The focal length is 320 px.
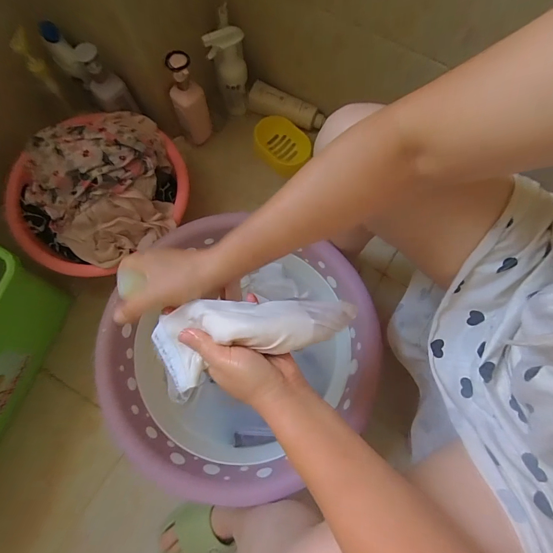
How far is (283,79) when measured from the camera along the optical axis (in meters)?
0.894

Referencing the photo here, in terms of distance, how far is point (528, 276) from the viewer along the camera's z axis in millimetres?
360

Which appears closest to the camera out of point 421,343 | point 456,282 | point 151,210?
point 456,282

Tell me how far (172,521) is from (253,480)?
0.256m

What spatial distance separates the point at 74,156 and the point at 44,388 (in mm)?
512

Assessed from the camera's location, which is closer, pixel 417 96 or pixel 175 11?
pixel 417 96

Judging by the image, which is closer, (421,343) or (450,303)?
(450,303)

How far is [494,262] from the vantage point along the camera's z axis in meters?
0.364

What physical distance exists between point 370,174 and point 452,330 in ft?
0.914

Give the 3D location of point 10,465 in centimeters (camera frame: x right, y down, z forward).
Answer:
(-53.3, 37.8, 64.9)

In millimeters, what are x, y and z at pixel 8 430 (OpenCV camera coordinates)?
(-564, 325, 683)

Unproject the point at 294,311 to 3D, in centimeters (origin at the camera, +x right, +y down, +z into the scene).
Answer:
(1.7, 3.4, 31.4)

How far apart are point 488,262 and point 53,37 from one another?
3.105ft

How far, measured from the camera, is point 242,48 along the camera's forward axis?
79.5 cm

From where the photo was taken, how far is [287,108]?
0.882 metres

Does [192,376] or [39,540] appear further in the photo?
[39,540]

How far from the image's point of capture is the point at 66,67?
764 millimetres

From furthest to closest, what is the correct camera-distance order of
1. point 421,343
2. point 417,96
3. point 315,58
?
point 315,58 > point 421,343 > point 417,96

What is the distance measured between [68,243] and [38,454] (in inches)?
17.13

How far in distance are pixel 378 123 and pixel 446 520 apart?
0.326 m

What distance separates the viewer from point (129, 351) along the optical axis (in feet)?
2.038

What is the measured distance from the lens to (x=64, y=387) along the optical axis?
0.730 meters

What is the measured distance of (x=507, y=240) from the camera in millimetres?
349
